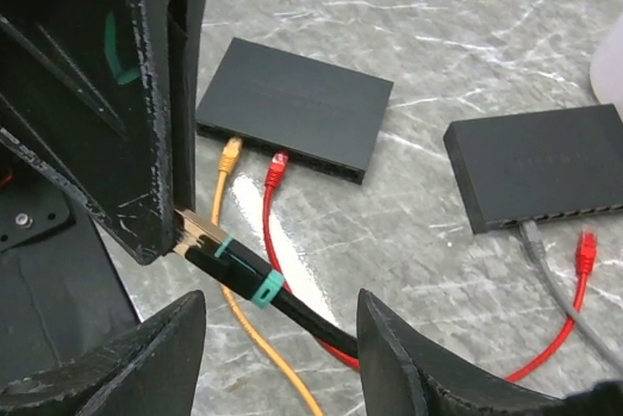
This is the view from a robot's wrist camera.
Q1. What's the horizontal offset of the red plug @ (589, 244) from the tool tip in this view? In centimetres, please.
A1. right: 25.1 centimeters

Q2. Give me the range from the camera to the red plug @ (589, 244). In centimetres, please.
A2. 39.1 centimeters

